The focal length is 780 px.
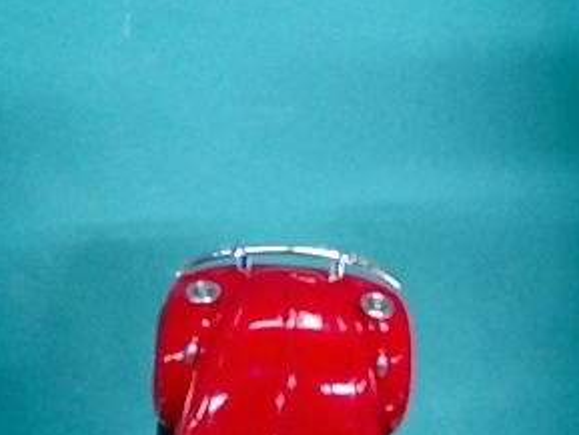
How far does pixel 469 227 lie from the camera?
0.629 feet

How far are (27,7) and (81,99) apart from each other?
0.073 ft

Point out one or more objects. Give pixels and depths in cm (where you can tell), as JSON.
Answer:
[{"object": "blue box", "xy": [33, 79]}, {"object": "red beetle toy", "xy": [283, 411], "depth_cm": 12.4}]

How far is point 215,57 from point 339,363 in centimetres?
7.9

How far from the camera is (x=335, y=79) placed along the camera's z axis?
17.7 cm

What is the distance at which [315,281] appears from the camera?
143 mm

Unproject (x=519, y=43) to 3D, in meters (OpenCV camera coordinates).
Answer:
(0.053, -0.040, 0.177)

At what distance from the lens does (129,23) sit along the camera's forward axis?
0.561 feet

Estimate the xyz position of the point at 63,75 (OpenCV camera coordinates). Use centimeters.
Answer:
(-5.0, -3.2, 17.4)

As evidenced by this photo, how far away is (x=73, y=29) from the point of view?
171mm

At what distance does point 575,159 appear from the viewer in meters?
0.187

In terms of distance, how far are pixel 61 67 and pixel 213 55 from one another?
0.034 metres

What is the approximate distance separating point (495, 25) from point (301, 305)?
8.4 centimetres

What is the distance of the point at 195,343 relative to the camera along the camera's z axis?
0.139m

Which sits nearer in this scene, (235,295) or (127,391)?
(235,295)

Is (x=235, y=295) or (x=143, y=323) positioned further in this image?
(x=143, y=323)

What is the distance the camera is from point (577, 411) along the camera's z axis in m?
0.212
